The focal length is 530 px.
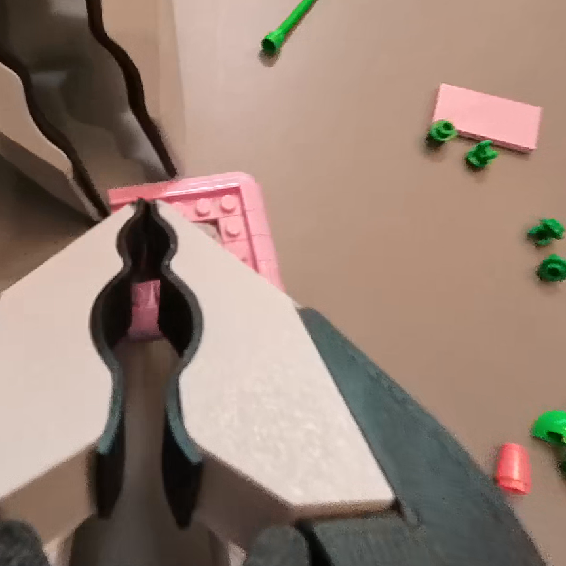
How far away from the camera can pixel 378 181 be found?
182mm

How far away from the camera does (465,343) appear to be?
0.174 meters

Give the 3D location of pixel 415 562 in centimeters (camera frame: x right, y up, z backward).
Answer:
(1.3, -3.0, -6.6)

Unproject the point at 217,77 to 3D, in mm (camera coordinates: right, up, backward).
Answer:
(-25, 72, -179)

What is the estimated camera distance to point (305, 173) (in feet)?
0.581

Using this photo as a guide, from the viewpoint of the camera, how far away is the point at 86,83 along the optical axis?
6.62 inches

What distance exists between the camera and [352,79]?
0.620ft

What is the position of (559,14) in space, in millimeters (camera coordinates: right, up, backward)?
(91, 96, -211)

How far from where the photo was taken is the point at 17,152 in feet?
0.428

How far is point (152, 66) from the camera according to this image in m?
0.134

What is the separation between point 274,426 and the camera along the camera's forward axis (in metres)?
0.076

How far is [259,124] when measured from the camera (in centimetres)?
17.8
